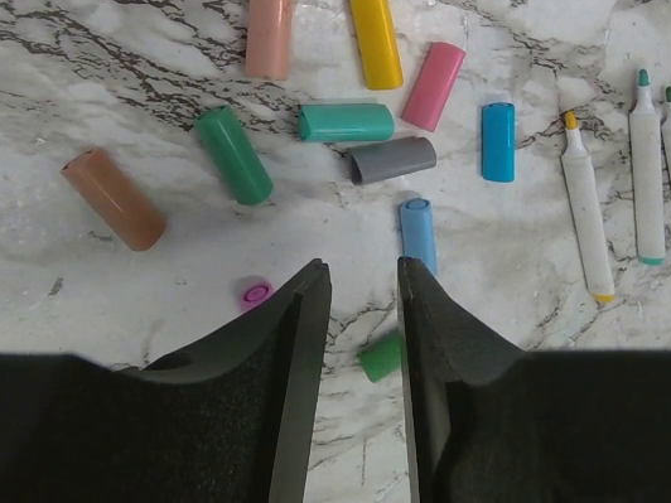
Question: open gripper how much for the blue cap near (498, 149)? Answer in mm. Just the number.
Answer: 13

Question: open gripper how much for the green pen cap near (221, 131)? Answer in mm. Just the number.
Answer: 12

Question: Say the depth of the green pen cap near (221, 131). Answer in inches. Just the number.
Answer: 5.7

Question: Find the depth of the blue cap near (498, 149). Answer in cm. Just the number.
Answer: 19.5

